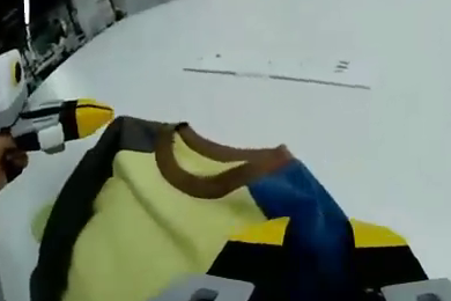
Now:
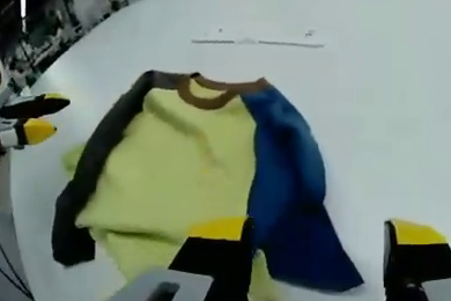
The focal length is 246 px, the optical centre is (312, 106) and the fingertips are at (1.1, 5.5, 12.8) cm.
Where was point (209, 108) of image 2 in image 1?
[201, 195]
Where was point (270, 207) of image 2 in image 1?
out of view
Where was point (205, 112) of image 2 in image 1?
[194, 202]
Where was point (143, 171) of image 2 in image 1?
[117, 282]
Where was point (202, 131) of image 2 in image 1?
[189, 238]
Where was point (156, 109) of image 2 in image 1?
[128, 183]
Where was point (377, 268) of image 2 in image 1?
out of view
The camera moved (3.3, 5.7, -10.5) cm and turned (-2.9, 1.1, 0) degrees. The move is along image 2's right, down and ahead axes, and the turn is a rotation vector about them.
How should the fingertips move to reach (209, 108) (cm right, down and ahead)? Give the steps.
In image 1: (201, 195)
Lens distortion: too large to triangulate
Depth by eye ≈ 27.4 cm
Right of the camera ≈ -12.2 cm
Down from the camera ≈ 0.2 cm
Offset = (right, down, depth) − fingertips = (-12.2, 0.2, 27.4) − (1.1, 5.5, 12.8) = (-13.3, -5.3, 14.6) cm
Between the fingers? no
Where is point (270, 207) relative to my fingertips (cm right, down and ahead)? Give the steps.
In image 1: out of view, so can't triangulate
Depth by eye ≈ 15.9 cm
Right of the camera ≈ -2.9 cm
Down from the camera ≈ 7.1 cm
Offset = (right, down, depth) − fingertips = (-2.9, 7.1, 15.9) − (1.1, 5.5, 12.8) = (-4.0, 1.6, 3.1) cm
Between the fingers? no
